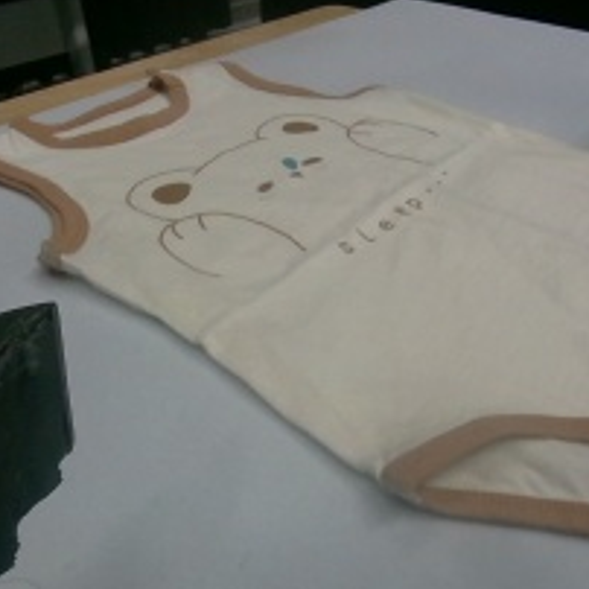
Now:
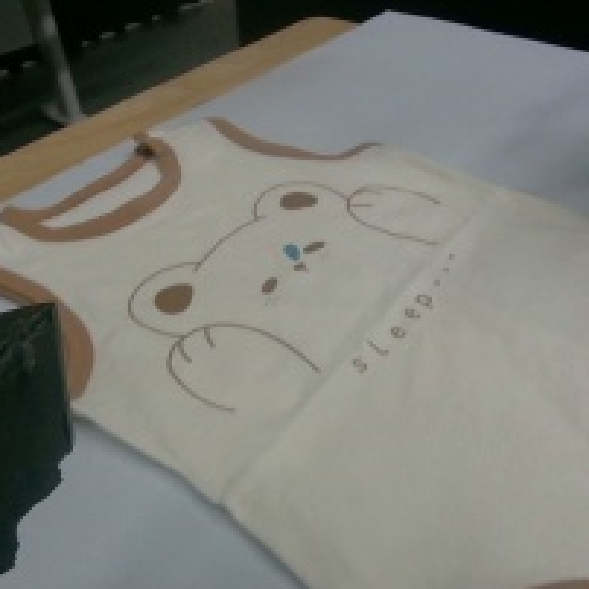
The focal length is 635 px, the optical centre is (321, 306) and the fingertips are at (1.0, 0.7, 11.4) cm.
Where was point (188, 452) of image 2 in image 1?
[170, 302]
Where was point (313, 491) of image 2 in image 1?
[289, 337]
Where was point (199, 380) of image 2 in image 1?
[188, 252]
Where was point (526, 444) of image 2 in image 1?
[505, 312]
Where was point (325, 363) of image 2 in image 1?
[312, 244]
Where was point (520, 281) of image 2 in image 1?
[510, 193]
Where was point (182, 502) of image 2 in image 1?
[159, 341]
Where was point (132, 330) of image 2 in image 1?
[128, 214]
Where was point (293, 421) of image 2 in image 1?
[276, 285]
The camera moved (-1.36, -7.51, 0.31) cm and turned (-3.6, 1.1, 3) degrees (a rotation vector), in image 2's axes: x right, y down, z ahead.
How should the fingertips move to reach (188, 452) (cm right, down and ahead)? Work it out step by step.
In image 1: (170, 302)
Lens distortion: small
Without the rotation = (170, 302) rotated by (3.6, -1.1, -3) degrees = (156, 270)
Shift in y = 270 - 452 = -182 px
Pixels from centre = 270 - 306 = -36 px
Depth = (focal length * move down - pixels from centre * move ahead) / shift = (635 * (-7.51) - (-36) * 0.31) / (-182) = (-4768.85 - (-11.16)) / (-182) = -4757.69 / (-182) = 26.1 cm
Right of the camera = (x - centre x) * depth / focal length = (188 - 321) * 26.1 / 635 = -5.5 cm
Down from the camera = (y - centre y) * depth / focal length = (452 - 306) * 26.1 / 635 = 6.0 cm
From the fingertips = (right, down, depth) - fingertips = (-5.5, 6.0, 26.1) - (1.0, 0.7, 11.4) = (-6.5, 5.3, 14.7) cm
Between the fingers? no
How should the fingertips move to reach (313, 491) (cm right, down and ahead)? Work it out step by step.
In image 1: (289, 337)
Lens distortion: small
Without the rotation = (289, 337) rotated by (3.6, -1.1, -3) degrees = (277, 299)
Shift in y = 299 - 491 = -192 px
Pixels from centre = 299 - 306 = -7 px
Depth = (focal length * move down - pixels from centre * move ahead) / shift = (635 * (-7.51) - (-7) * 0.31) / (-192) = (-4768.85 - (-2.17)) / (-192) = -4766.68 / (-192) = 24.8 cm
Right of the camera = (x - centre x) * depth / focal length = (313 - 321) * 24.8 / 635 = -0.3 cm
Down from the camera = (y - centre y) * depth / focal length = (491 - 306) * 24.8 / 635 = 7.2 cm
From the fingertips = (right, down, depth) - fingertips = (-0.3, 7.2, 24.8) - (1.0, 0.7, 11.4) = (-1.3, 6.5, 13.4) cm
Between the fingers? no
